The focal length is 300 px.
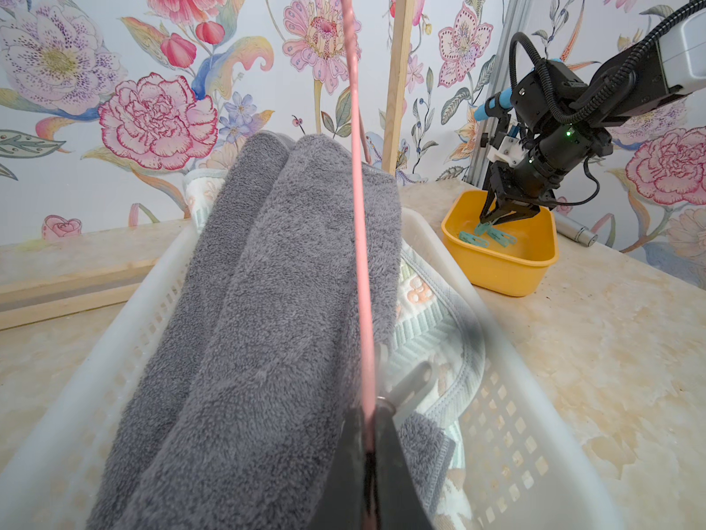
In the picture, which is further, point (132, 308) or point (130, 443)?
point (132, 308)

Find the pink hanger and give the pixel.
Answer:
(358, 206)

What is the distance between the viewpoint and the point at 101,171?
47.2cm

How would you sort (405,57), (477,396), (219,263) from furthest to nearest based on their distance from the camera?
(405,57) → (219,263) → (477,396)

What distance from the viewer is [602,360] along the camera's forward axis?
33.3 centimetres

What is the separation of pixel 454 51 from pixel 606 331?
0.62 metres

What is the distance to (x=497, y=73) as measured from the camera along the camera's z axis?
736mm

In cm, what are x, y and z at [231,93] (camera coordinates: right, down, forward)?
(-20.0, -26.6, 50.0)

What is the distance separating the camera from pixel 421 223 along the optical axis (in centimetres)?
35.2

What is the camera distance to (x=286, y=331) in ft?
0.57

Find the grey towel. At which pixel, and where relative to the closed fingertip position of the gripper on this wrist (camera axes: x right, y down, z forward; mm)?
[272,276], offset (-58, -42, 100)

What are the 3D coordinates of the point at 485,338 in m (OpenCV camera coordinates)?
(0.096, 0.050, 0.211)

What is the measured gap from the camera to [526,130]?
15.62 inches

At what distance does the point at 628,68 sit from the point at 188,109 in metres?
0.57

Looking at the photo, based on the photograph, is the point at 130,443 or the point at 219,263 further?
the point at 219,263

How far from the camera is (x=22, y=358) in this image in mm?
309

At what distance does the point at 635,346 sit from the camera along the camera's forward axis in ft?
1.15

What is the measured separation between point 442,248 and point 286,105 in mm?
414

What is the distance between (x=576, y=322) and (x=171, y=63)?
0.67 metres
